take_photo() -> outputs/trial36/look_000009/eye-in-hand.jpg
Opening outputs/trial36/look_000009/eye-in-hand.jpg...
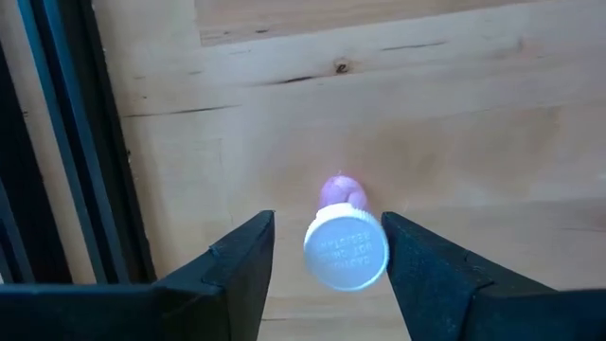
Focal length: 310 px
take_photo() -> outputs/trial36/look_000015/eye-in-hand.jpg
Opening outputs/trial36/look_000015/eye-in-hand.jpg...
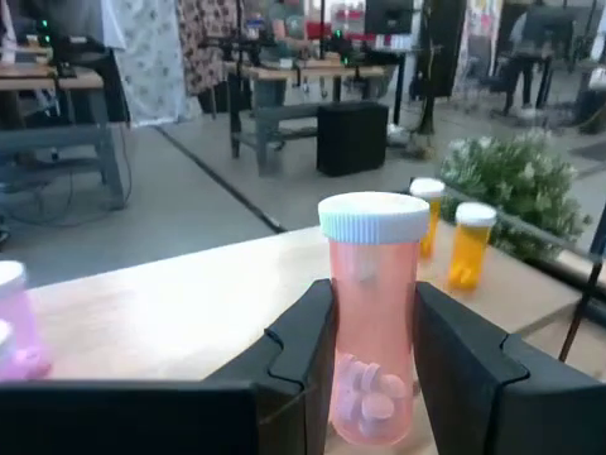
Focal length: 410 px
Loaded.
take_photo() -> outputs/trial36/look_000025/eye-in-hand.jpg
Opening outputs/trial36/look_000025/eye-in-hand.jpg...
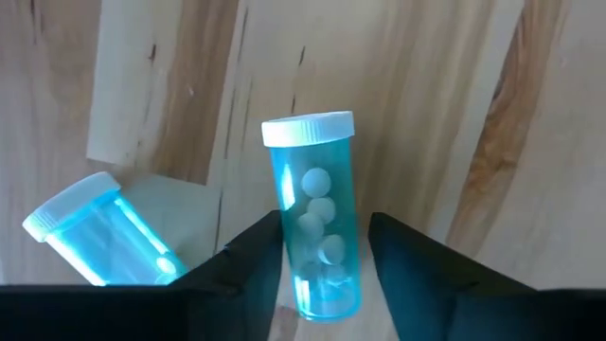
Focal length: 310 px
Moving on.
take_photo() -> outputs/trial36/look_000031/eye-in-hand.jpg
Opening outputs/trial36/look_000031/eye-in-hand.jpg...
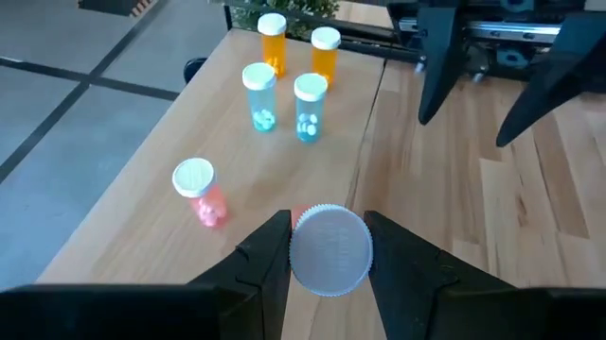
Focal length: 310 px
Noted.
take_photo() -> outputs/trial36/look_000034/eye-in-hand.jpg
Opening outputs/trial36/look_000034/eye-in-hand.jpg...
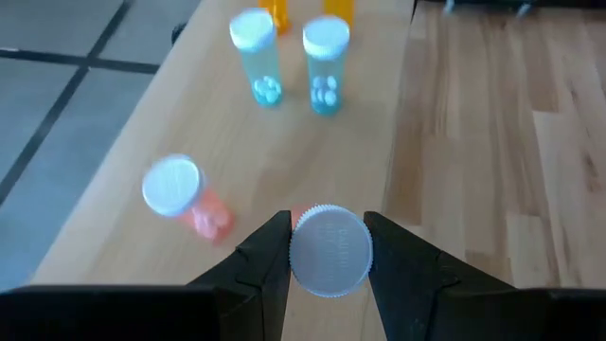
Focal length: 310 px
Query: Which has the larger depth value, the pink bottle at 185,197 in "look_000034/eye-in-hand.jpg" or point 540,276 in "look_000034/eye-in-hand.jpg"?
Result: Point 540,276 in "look_000034/eye-in-hand.jpg"
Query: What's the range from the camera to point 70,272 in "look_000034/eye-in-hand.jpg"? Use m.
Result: 0.185 m
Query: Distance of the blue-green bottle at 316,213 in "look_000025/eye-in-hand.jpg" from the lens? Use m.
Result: 0.091 m
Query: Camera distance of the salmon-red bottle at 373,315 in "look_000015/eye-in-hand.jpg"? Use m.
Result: 0.097 m
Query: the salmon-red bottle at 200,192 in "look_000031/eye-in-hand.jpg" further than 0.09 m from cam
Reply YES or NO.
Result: YES
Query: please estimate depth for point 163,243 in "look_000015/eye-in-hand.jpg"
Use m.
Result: 2.398 m
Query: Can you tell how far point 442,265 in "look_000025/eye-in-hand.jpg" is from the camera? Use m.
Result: 0.068 m
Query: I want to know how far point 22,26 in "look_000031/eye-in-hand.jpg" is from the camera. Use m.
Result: 2.081 m
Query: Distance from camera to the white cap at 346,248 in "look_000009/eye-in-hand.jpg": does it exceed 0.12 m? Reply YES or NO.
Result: NO
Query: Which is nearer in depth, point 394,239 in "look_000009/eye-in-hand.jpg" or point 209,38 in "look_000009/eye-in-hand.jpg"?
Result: Point 394,239 in "look_000009/eye-in-hand.jpg"
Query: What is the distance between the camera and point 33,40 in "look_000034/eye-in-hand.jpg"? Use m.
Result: 1.861 m
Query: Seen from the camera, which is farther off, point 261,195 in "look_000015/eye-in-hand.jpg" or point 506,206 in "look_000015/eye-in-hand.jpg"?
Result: Point 261,195 in "look_000015/eye-in-hand.jpg"
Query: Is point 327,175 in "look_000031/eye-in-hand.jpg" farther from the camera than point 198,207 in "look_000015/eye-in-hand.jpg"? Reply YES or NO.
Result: NO
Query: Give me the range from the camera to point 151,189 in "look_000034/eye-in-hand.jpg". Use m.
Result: 0.137 m
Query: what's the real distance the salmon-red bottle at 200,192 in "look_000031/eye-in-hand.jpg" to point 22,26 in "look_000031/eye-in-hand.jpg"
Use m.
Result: 2.842 m
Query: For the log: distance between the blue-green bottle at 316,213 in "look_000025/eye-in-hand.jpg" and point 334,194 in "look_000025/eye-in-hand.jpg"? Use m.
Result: 0.008 m
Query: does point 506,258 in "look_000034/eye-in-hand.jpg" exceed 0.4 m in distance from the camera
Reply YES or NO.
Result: NO
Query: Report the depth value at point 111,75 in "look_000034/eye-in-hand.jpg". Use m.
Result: 1.653 m
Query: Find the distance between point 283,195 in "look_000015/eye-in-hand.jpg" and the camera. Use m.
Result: 3.103 m
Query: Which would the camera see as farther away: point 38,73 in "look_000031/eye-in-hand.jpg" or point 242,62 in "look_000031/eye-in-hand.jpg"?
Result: Point 38,73 in "look_000031/eye-in-hand.jpg"
